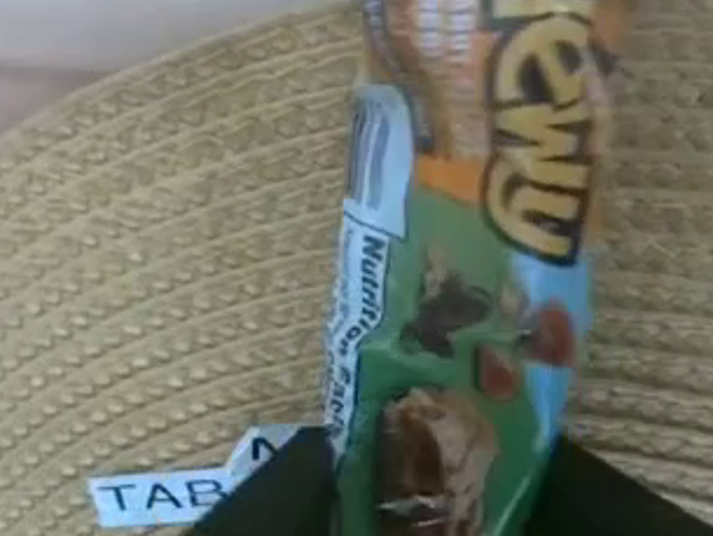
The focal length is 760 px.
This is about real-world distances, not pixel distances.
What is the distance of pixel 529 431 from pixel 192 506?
6.2 centimetres

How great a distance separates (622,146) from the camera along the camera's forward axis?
0.313 feet

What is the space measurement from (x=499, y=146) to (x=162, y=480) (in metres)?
0.077

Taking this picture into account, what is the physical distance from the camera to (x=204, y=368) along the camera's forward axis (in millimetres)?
114

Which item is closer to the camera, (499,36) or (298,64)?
(499,36)

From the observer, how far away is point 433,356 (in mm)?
84

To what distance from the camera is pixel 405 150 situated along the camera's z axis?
0.084m

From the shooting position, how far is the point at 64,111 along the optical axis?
111 mm

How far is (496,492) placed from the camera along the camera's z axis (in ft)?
0.278

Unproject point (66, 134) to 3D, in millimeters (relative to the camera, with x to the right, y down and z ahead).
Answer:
(-42, -19, 111)

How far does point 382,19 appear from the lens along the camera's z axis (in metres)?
0.084

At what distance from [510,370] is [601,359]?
0.024 m

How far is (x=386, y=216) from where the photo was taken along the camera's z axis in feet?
0.280

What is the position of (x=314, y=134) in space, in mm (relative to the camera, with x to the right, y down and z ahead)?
(-6, -18, 104)

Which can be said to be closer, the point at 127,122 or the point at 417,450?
the point at 417,450

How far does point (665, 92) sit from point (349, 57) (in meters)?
0.039

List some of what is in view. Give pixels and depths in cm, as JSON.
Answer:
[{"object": "granola bar", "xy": [464, 321], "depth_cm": 8.3}, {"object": "white label", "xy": [178, 490], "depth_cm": 12.0}]
